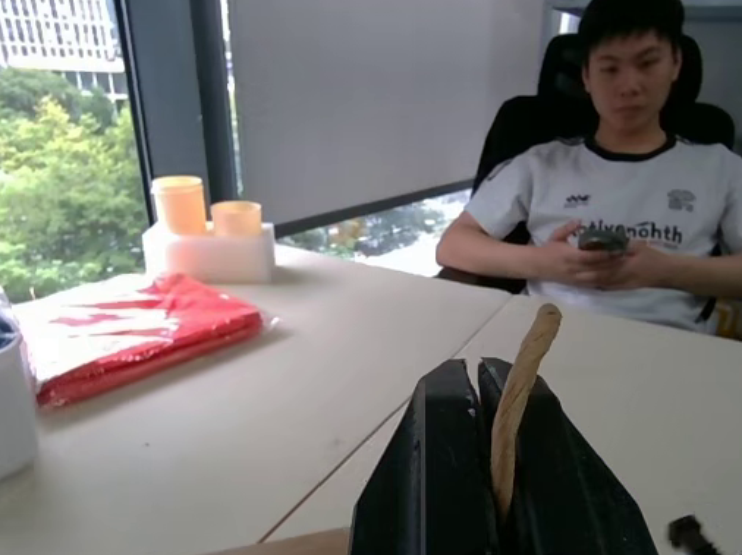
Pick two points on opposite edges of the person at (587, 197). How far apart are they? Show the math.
Real span ≈ 47.5 cm
Endpoints: (447, 266), (699, 143)
Span in pixels = √((699 - 447)² + (266 - 143)²) = 280 px
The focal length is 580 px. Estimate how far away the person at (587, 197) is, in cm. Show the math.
Distance = focal length × real span / span in pixels = 580 × 47.5 / 280 = 98.4 cm
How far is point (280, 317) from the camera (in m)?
0.66
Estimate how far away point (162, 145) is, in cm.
86.1
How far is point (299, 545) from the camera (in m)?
0.35
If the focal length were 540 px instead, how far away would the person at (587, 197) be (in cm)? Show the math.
Distance = focal length × real span / span in pixels = 540 × 47.5 / 280 = 91.6 cm
